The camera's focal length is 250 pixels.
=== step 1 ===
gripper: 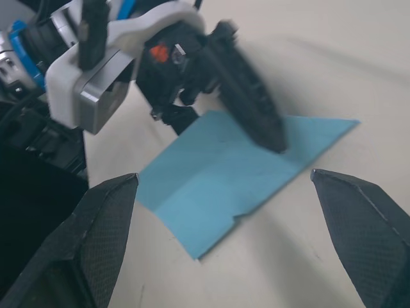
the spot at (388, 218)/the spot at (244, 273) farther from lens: The spot at (244, 273).
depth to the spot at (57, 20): 199mm.
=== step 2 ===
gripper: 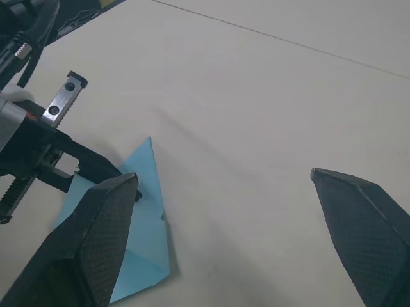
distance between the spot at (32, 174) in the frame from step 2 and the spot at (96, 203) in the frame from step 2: 126mm.
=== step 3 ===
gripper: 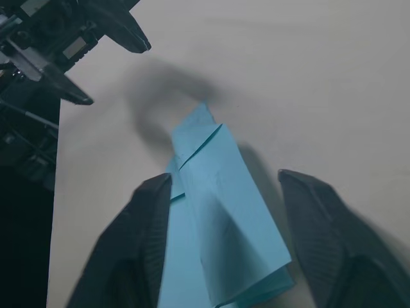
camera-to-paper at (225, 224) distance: 101mm.
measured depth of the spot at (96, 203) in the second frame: 68mm.
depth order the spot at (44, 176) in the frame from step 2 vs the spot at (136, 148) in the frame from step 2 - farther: The spot at (136, 148) in the frame from step 2.
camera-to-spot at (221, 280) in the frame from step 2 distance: 152mm.
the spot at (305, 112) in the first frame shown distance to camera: 185mm.
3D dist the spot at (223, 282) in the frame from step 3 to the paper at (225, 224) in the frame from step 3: 21mm.
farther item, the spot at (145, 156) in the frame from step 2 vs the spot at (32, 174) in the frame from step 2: The spot at (145, 156) in the frame from step 2.
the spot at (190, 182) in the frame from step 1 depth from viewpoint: 207mm.
